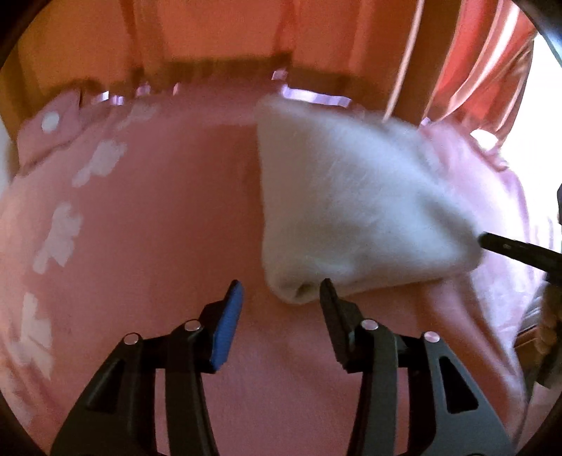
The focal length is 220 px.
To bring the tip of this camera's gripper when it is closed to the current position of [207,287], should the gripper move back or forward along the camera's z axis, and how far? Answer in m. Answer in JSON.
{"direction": "forward", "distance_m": 0.037}

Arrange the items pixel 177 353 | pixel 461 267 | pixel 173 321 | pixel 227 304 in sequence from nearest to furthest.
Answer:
pixel 177 353
pixel 227 304
pixel 173 321
pixel 461 267

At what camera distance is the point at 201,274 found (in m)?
0.174

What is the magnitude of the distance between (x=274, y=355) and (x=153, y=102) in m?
0.524

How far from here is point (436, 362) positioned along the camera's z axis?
0.051m

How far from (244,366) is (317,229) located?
0.371ft

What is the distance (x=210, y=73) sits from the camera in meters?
0.373

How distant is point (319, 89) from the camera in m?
0.410

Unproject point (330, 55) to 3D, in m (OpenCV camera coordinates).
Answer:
(0.102, -0.364, 0.333)

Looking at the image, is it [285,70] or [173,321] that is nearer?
[173,321]

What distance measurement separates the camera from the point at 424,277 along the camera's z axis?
0.567 feet

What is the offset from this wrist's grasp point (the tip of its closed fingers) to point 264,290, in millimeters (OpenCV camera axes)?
(-14, 15, 40)

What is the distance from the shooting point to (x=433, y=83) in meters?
0.311

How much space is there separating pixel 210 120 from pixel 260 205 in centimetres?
21.1

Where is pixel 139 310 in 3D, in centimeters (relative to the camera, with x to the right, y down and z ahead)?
(-12.2, 6.9, 14.6)

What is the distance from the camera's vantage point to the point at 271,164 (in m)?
0.209

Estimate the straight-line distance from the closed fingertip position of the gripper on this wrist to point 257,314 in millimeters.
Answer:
45

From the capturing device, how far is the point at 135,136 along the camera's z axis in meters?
0.284

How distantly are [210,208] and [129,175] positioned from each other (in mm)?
140

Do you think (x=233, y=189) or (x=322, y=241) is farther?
(x=233, y=189)

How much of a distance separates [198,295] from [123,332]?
0.080 metres

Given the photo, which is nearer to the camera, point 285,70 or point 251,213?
point 251,213

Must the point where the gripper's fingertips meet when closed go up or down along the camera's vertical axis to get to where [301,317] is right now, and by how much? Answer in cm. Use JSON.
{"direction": "down", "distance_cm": 3.4}

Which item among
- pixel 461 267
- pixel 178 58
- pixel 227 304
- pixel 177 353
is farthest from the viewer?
pixel 178 58

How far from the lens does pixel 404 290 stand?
18.1 centimetres

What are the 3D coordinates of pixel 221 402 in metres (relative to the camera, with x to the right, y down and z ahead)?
(-0.042, 0.120, 0.110)

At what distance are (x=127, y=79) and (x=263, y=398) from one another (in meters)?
0.584
